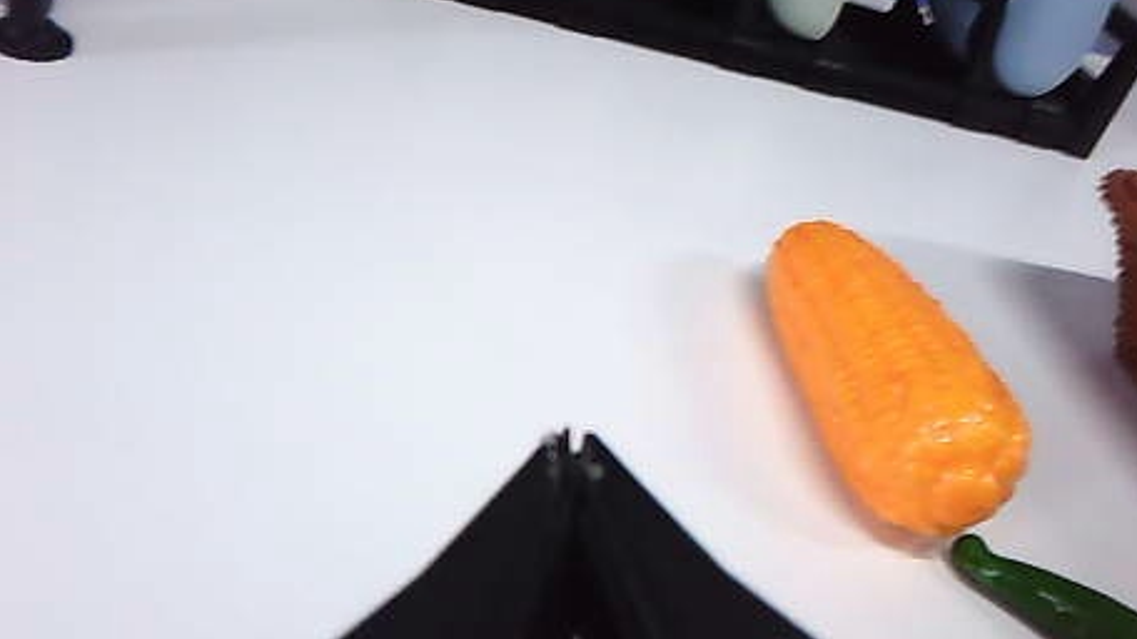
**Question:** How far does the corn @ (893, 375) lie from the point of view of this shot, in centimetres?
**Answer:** 31.3

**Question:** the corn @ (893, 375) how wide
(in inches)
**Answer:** 2.1

